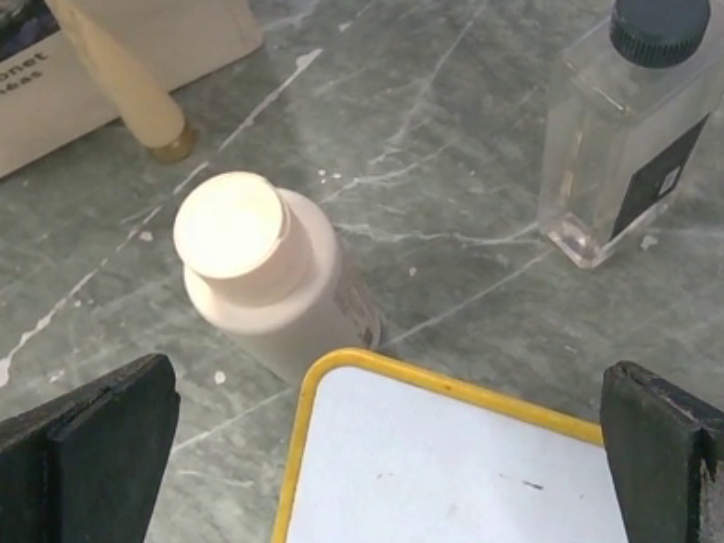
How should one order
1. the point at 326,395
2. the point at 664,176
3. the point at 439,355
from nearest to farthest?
1. the point at 326,395
2. the point at 664,176
3. the point at 439,355

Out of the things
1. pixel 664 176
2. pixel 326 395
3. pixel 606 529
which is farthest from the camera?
pixel 664 176

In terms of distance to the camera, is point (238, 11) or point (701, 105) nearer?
point (701, 105)

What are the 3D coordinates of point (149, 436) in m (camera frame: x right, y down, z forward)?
(-0.040, 0.031, 0.138)

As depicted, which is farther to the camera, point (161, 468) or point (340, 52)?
point (340, 52)

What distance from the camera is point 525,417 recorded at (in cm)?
25.4

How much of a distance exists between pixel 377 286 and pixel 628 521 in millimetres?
315

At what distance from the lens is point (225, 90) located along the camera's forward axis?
0.513 metres

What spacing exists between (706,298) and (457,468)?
0.701 ft

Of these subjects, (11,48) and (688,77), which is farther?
(11,48)

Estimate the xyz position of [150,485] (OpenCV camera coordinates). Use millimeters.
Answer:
(-40, 41, 139)

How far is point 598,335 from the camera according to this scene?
0.400 meters

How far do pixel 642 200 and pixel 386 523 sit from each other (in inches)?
7.96

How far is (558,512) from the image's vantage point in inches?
10.09

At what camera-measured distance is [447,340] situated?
0.416m

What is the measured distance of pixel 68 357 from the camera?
0.458 metres

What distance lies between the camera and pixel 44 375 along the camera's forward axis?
1.497ft

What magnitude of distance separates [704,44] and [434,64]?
241mm

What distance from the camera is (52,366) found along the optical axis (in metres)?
0.458

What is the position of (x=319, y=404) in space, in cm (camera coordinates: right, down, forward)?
(-1.6, 5.2, 28.1)

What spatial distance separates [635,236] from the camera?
40.8 centimetres

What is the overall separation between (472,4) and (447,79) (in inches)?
2.53

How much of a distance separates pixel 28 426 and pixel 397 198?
14.32 inches
